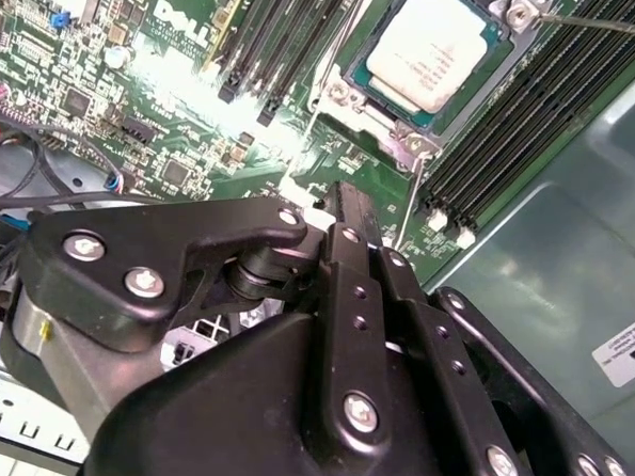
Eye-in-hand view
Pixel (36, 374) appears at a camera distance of 8.0cm.
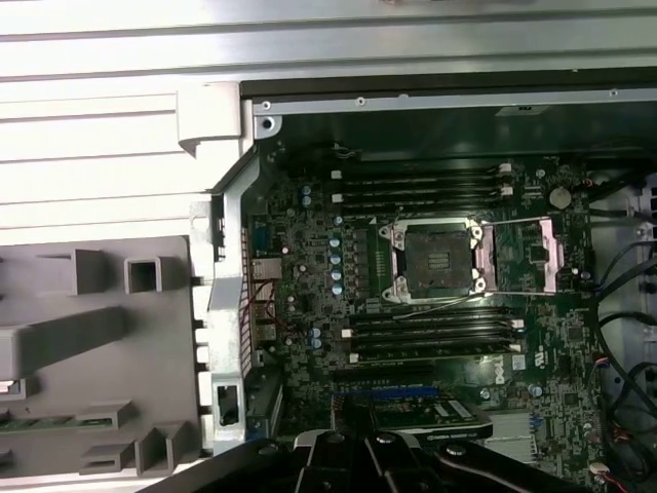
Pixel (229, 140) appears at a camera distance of 21.3cm.
